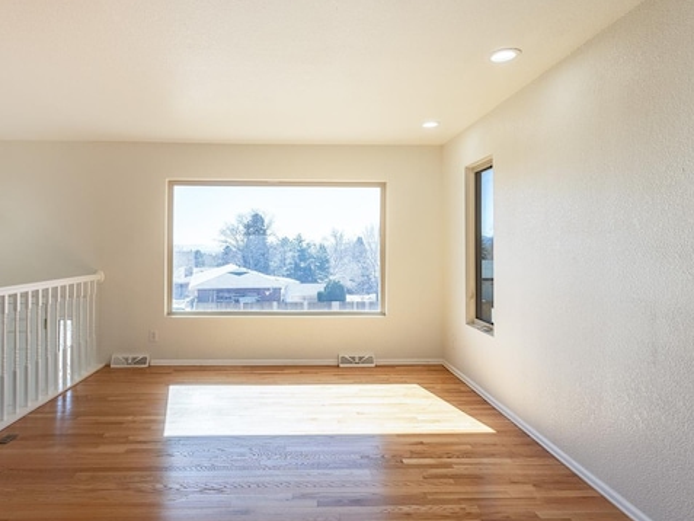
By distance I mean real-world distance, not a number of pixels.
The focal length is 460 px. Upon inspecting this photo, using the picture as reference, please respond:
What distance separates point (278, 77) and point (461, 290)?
2.62 metres

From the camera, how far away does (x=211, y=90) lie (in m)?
3.13

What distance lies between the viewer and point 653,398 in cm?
211

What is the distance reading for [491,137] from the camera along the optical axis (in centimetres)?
377

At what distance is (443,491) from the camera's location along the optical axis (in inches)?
93.3

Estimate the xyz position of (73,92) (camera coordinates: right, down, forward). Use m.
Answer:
(-1.94, -1.19, 3.12)

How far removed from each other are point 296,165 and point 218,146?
836 mm

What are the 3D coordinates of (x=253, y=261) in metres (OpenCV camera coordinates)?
(-1.02, 0.01, 4.96)

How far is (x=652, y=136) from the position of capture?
82.5 inches

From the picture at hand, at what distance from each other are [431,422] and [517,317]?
3.15 feet

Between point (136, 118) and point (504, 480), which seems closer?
point (504, 480)

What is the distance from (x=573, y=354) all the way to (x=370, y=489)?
1357mm

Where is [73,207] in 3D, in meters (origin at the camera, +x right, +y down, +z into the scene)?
(-2.84, -0.55, 4.57)

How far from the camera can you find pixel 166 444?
279 centimetres

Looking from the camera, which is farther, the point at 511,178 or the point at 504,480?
the point at 511,178

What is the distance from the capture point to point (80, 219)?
4.58 meters

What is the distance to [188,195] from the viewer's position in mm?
4845

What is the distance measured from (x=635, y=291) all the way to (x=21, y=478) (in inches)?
125

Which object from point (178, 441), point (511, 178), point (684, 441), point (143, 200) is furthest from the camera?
point (143, 200)

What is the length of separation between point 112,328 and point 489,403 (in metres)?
3.68

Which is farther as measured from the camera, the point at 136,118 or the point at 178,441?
the point at 136,118

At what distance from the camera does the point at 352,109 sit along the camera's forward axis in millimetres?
3648

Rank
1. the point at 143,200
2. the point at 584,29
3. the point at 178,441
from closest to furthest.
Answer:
1. the point at 584,29
2. the point at 178,441
3. the point at 143,200
